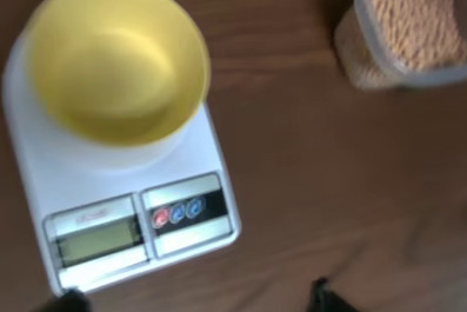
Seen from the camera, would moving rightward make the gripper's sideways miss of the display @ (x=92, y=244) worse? yes
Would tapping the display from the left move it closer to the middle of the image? yes
